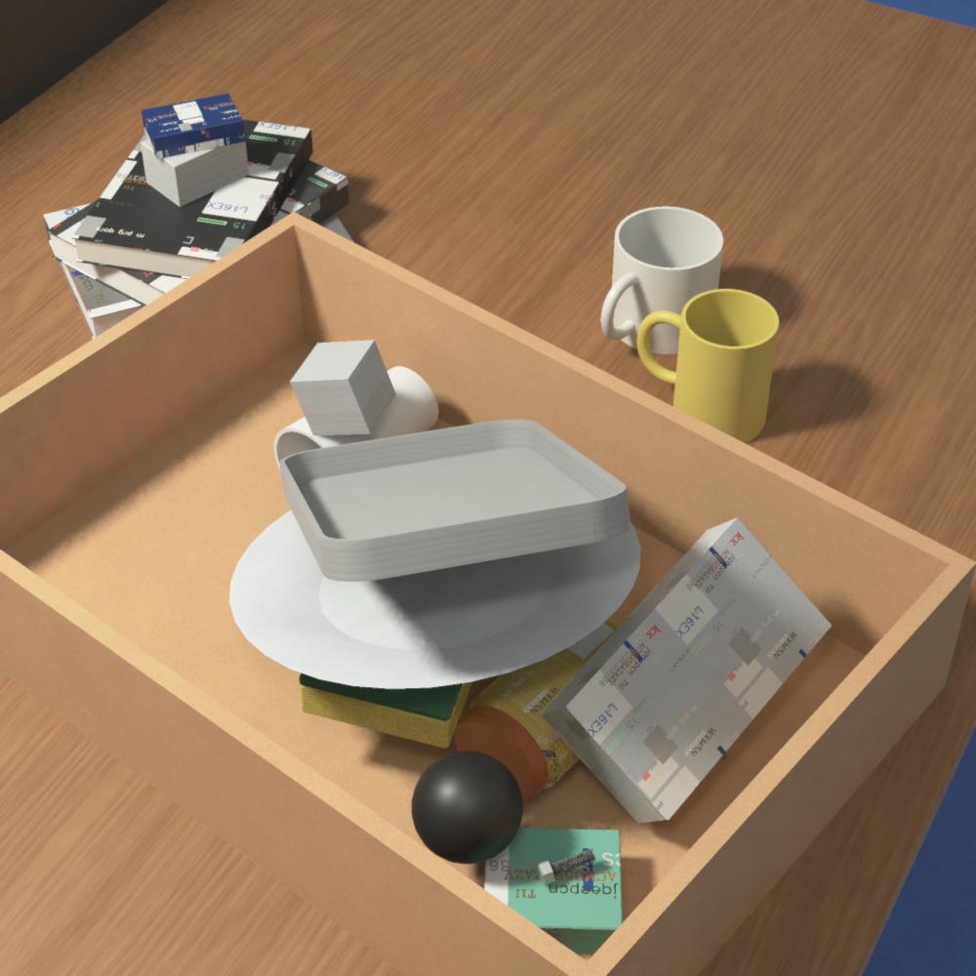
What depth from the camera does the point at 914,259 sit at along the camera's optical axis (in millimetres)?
1612

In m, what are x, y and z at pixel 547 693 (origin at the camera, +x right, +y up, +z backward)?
(0.037, -0.128, -1.156)

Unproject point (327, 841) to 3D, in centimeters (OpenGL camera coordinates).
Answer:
(-9.2, -20.3, -106.7)

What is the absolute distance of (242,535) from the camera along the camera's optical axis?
1.360 metres

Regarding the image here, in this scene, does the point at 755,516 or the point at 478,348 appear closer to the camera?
the point at 755,516

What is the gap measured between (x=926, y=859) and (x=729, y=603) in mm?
978

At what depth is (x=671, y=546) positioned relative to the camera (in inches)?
53.16

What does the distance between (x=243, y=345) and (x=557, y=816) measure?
0.489 metres

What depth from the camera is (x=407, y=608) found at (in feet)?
3.829

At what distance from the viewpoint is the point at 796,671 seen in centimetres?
126.5

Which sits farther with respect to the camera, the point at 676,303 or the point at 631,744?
the point at 676,303

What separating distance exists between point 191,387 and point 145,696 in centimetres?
37.0

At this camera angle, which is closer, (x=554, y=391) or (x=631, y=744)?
(x=631, y=744)

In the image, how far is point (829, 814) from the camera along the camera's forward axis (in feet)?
3.835

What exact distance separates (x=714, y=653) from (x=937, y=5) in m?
2.540

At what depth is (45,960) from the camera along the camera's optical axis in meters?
1.104

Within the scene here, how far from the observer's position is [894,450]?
1.432 meters
